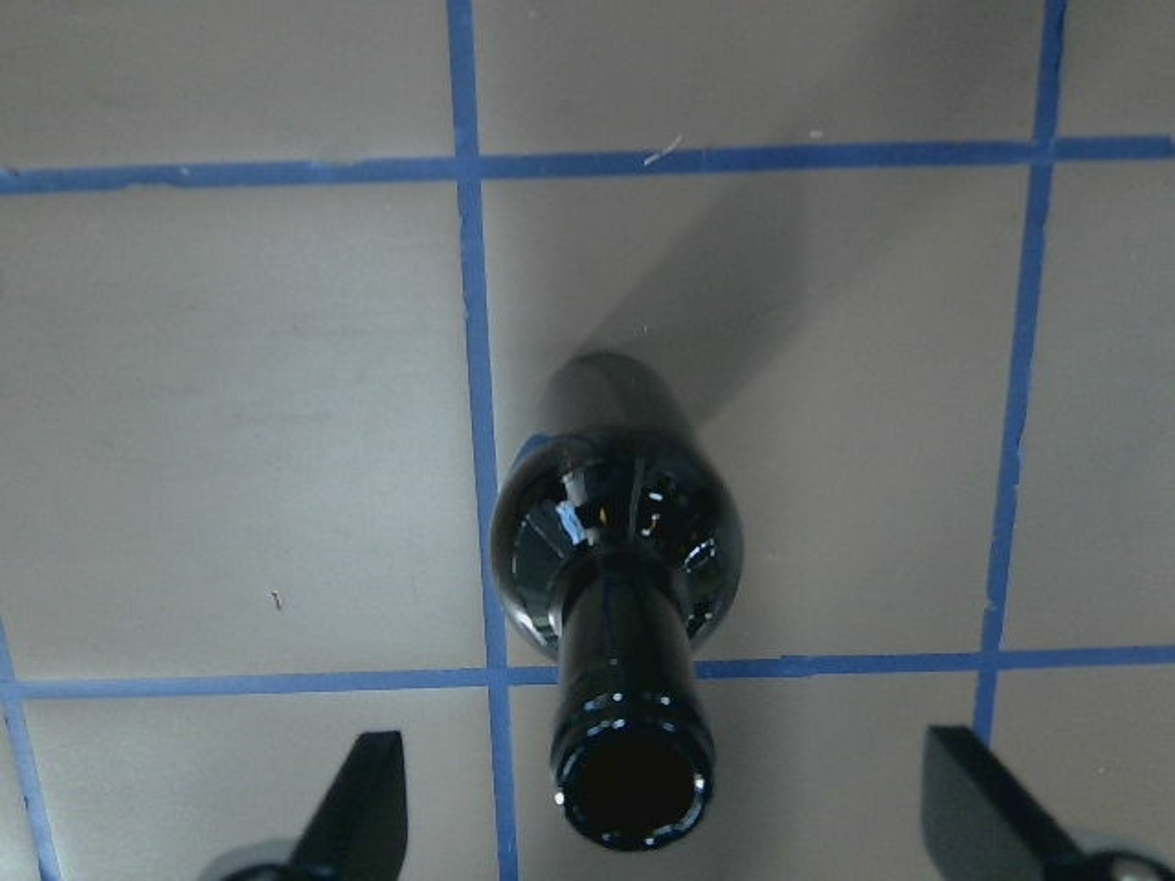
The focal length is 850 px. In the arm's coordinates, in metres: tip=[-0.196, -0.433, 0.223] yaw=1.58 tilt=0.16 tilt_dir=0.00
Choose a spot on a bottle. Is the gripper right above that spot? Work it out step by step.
Bottle: at (614, 533)
Going straight down, the gripper lands at: (658, 748)
Offset right in the picture ≈ -0.007 m
Offset up in the picture ≈ 0.018 m
Picture right, in the arm's axes = (cos(yaw), sin(yaw)) = (cos(1.58), sin(1.58)) = (-0.009, 1.000)
Picture up, in the arm's axes = (-sin(yaw), cos(yaw)) = (-1.000, -0.009)
Move = offset right · picture right + offset up · picture up = -0.007 · (-0.009, 1.000) + 0.018 · (-1.000, -0.009) = (-0.018, -0.007) m
Target = tip + move = (-0.196, -0.433) + (-0.018, -0.007) = (-0.214, -0.440) m
Distance to move = √((-0.018)² + (-0.007)²) = 0.019 m
Lined up (within 0.02 m)? 0.019 < 0.02, so yes
